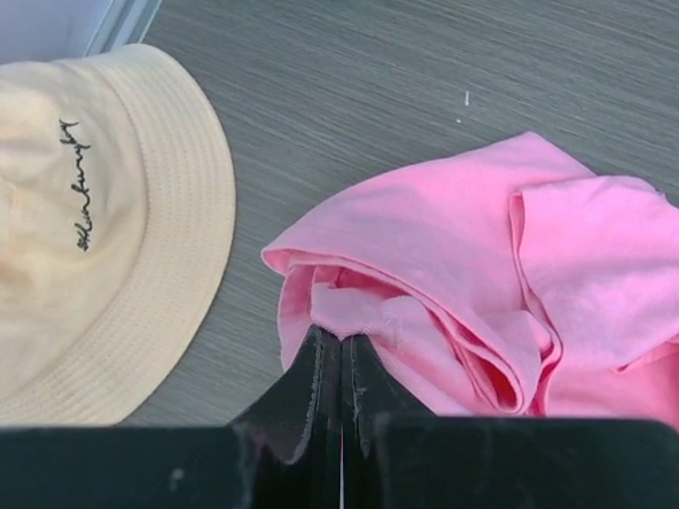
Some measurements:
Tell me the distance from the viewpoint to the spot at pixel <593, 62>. Estimated at 36.9 cm.
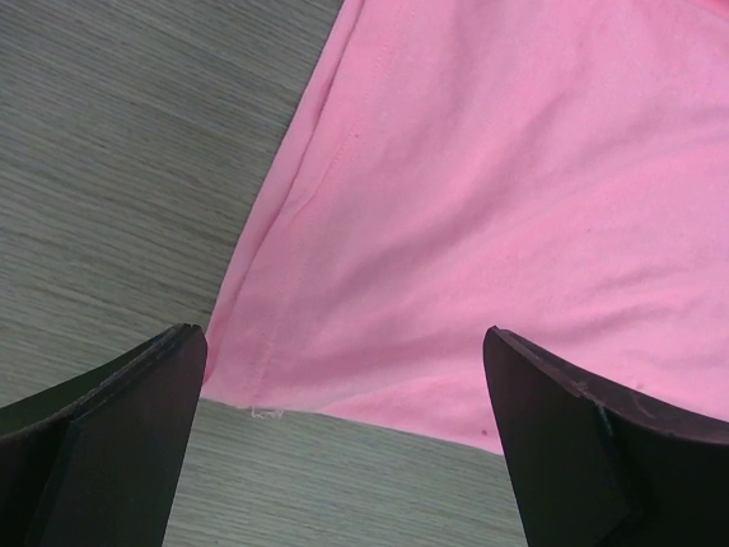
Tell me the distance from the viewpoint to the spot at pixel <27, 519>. Estimated at 6.7 cm.
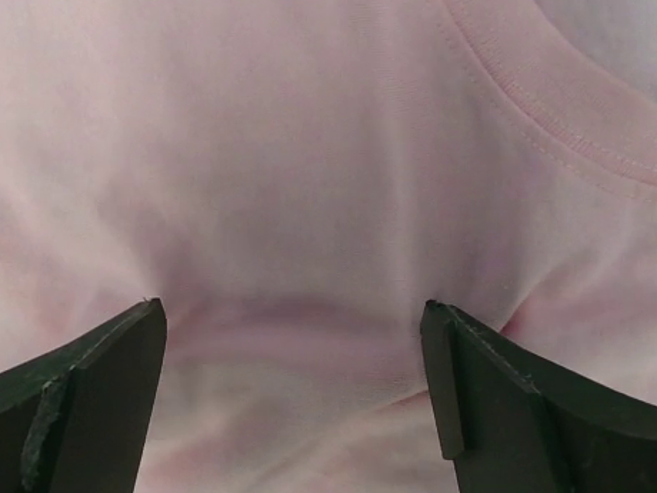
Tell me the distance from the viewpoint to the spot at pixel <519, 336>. Estimated at 14.8 cm.
